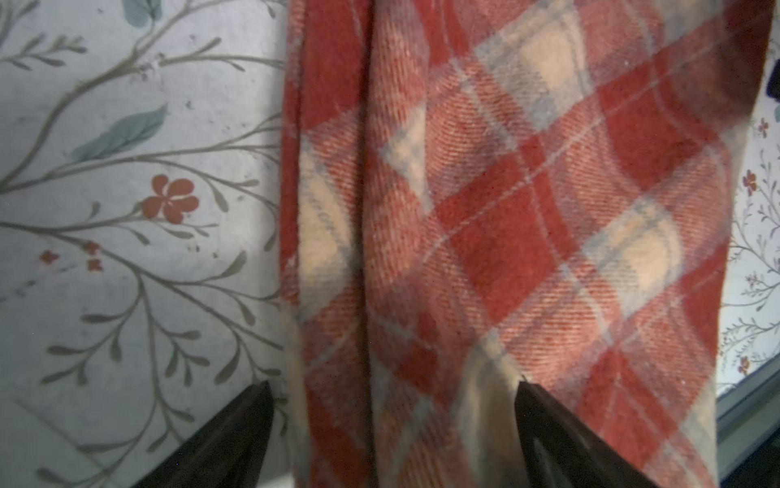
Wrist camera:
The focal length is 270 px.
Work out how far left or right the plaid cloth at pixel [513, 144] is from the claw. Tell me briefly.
That's 49 mm to the right.

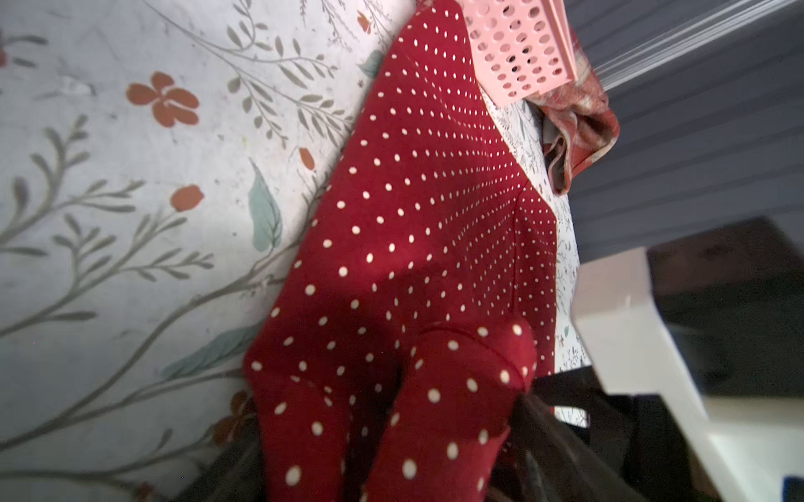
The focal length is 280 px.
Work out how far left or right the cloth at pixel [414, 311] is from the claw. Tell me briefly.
That's 7 mm to the right.

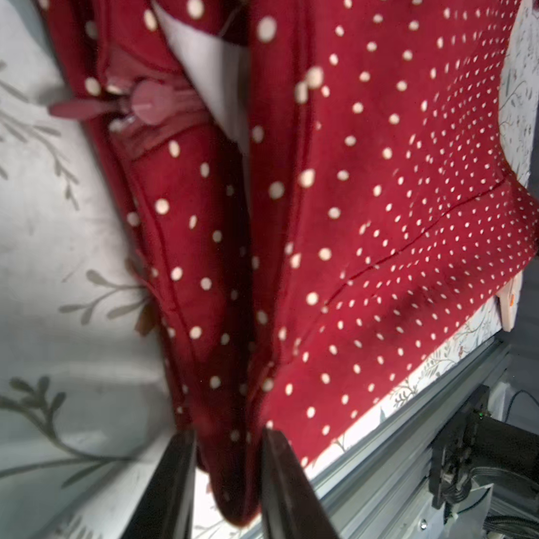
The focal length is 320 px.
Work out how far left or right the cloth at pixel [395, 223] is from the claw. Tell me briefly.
That's 88 mm to the right.

